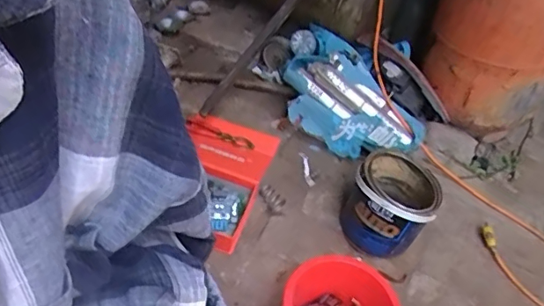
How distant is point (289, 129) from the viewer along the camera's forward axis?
4.005 ft

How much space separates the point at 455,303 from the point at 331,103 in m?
0.499

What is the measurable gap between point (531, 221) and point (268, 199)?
0.589 m

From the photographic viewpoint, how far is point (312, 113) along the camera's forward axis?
46.79 inches

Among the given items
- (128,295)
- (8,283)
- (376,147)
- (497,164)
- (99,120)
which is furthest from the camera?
(497,164)

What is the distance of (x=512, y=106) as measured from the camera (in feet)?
3.904

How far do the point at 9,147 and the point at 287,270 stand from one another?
0.800 metres

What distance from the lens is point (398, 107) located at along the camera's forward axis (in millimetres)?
1199

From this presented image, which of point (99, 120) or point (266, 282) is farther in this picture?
point (266, 282)

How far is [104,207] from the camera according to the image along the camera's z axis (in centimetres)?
29.6

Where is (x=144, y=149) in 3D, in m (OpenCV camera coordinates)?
(-0.072, -0.002, 0.286)

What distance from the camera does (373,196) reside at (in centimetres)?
90.7

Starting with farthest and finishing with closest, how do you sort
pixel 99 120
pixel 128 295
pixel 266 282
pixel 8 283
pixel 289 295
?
1. pixel 266 282
2. pixel 289 295
3. pixel 128 295
4. pixel 99 120
5. pixel 8 283

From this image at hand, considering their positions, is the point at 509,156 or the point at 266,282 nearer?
the point at 266,282

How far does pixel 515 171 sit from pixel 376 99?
405mm

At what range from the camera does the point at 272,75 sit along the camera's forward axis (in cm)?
138.5

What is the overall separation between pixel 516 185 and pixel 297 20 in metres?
0.693

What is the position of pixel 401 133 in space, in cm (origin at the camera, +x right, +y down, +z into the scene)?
(29.7, -4.5, 116.0)

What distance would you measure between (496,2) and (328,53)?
1.267ft

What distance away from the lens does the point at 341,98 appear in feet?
3.807

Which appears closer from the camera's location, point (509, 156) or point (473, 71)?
point (473, 71)

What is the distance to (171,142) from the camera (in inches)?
11.26

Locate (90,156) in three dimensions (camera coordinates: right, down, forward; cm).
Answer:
(-9.5, 0.2, 26.4)
